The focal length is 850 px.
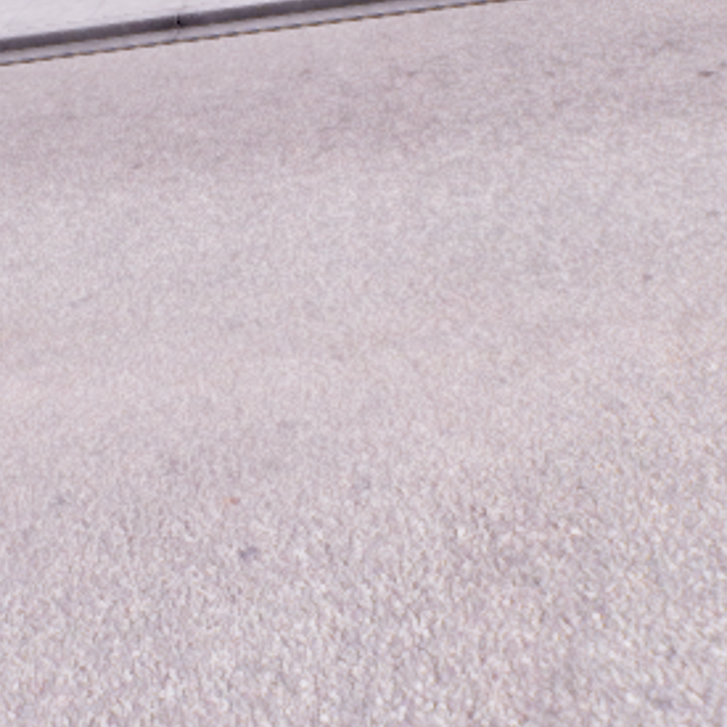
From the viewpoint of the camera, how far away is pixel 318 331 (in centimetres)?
575

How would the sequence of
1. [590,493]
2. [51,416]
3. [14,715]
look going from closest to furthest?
[14,715] → [590,493] → [51,416]

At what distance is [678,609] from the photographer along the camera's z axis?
160 inches

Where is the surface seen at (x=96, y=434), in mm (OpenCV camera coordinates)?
(-1665, 437, 5073)

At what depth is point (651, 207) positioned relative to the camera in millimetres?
6701

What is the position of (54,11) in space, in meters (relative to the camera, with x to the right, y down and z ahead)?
(-4.72, -5.37, 11.92)

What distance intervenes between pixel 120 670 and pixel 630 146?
19.3 feet

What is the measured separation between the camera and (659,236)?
251 inches

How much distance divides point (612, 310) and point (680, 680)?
2539mm

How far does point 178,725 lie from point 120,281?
367 cm

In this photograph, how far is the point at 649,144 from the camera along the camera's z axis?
7.50m

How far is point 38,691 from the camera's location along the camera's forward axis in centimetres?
379

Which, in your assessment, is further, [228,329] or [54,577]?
[228,329]

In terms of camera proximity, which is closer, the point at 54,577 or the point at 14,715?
the point at 14,715

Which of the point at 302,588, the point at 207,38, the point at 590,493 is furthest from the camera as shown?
the point at 207,38

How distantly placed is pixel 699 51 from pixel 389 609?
23.8 feet

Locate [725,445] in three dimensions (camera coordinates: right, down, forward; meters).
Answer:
(1.81, 0.40, 4.81)

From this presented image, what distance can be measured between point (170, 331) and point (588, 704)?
3.47 meters

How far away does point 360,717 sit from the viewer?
3700 millimetres

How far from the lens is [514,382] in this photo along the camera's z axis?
5.27 m

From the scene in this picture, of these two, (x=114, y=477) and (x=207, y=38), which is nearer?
(x=114, y=477)

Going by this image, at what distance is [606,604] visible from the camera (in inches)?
161

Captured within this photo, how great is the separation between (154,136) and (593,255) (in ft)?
15.5
